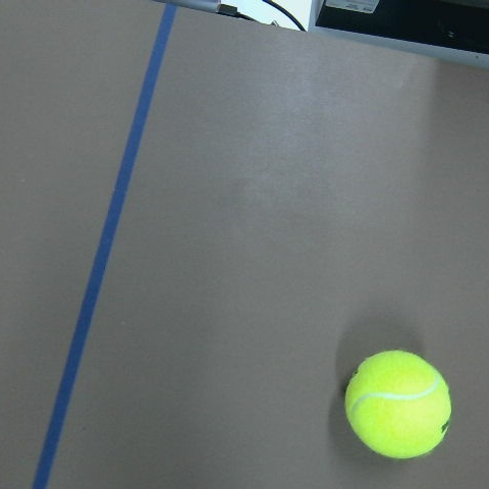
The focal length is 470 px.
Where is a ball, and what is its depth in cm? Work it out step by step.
Location: (397, 402)
Edge pixels: (397, 350), (397, 457)
Apparent span = 457 - 350 = 107 px
Real span ~ 6.8 cm
Depth = focal length * real span / apparent span = 470 * 6.8 / 107 = 29.9 cm
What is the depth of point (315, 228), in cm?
37.4
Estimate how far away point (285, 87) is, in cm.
39.2
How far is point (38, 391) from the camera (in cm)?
34.4
